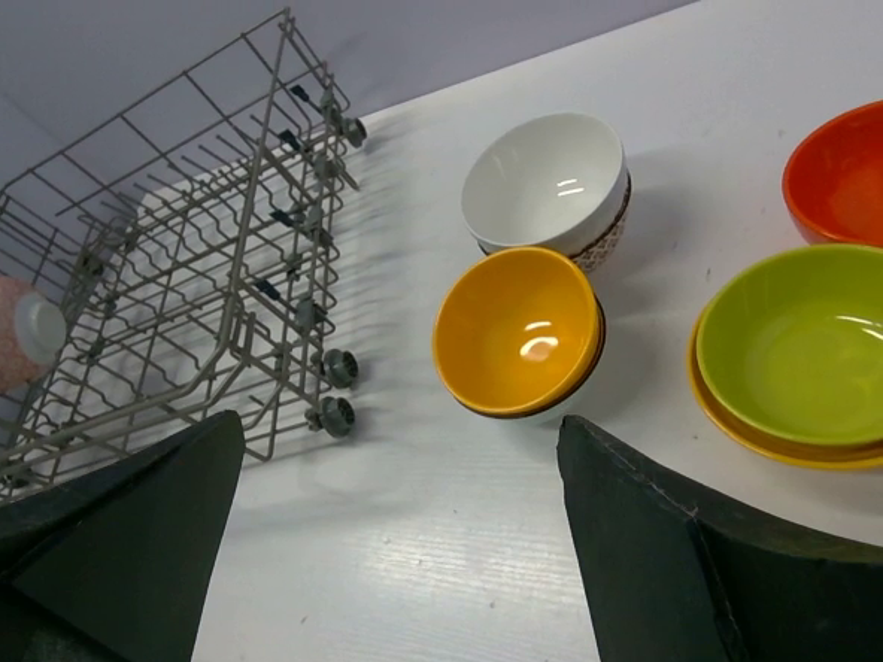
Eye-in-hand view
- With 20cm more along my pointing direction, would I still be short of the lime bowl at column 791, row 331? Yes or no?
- no
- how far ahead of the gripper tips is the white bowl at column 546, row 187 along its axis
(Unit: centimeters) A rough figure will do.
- Approximately 30cm.
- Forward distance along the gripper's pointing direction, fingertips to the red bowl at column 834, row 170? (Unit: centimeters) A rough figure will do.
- Around 24cm forward.
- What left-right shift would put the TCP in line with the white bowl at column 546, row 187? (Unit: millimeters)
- About 100mm to the right.
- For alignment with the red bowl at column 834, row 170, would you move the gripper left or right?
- That's right.
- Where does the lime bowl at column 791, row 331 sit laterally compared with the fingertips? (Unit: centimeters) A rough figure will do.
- From here, 22cm to the right.
